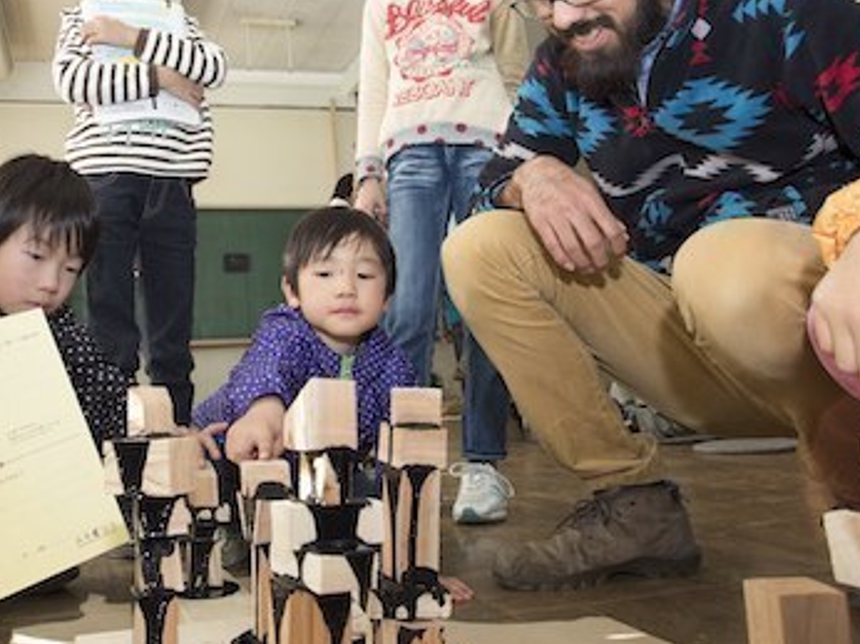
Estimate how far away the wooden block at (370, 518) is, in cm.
68.1
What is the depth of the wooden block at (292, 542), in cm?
57.9
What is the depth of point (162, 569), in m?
0.752
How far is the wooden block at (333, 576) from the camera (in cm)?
55.2
